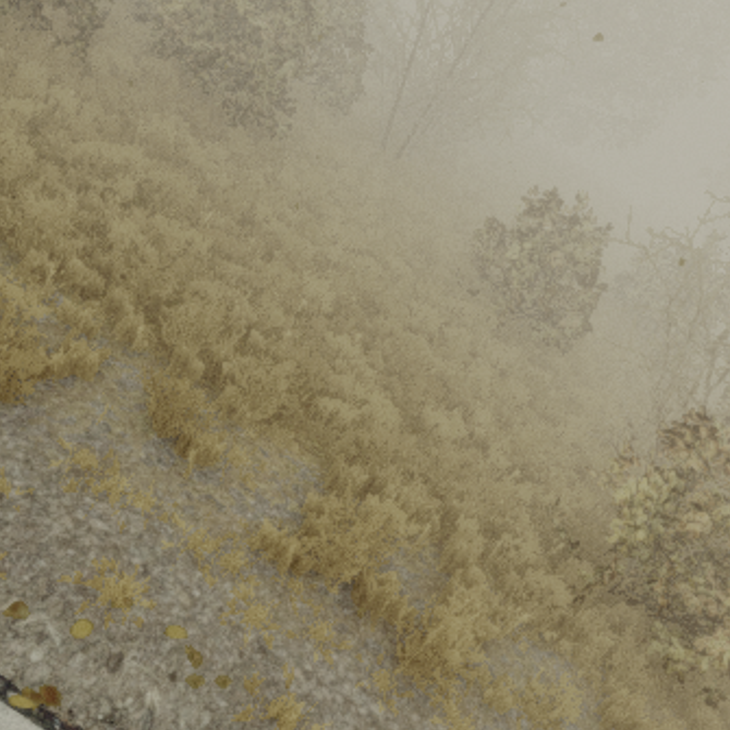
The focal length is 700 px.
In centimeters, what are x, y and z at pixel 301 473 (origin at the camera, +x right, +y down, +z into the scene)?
(-61, 108, 695)

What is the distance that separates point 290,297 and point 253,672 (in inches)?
204

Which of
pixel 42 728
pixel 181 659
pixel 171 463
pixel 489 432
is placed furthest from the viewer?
pixel 489 432

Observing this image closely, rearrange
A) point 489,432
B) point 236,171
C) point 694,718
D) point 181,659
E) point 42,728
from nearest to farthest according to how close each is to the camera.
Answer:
1. point 42,728
2. point 181,659
3. point 694,718
4. point 489,432
5. point 236,171

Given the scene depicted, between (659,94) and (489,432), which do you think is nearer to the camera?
(489,432)

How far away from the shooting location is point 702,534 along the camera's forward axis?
6873 mm

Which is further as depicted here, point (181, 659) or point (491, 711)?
point (491, 711)

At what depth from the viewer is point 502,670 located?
247 inches

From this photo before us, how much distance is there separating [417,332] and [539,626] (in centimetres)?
511

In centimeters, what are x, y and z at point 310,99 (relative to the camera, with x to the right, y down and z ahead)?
(-137, -689, 1825)

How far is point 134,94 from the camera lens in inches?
463

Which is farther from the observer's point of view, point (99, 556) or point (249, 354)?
point (249, 354)

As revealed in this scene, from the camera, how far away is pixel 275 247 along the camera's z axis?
421 inches

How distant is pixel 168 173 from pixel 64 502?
553 cm

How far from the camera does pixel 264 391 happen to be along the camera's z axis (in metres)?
7.20

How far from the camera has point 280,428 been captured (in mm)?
7558

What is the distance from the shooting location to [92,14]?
1135 cm

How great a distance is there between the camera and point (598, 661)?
272 inches

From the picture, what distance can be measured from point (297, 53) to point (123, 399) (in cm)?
918

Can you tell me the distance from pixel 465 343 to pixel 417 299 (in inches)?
66.2

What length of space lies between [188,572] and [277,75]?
997 cm

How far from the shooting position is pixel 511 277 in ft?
43.5
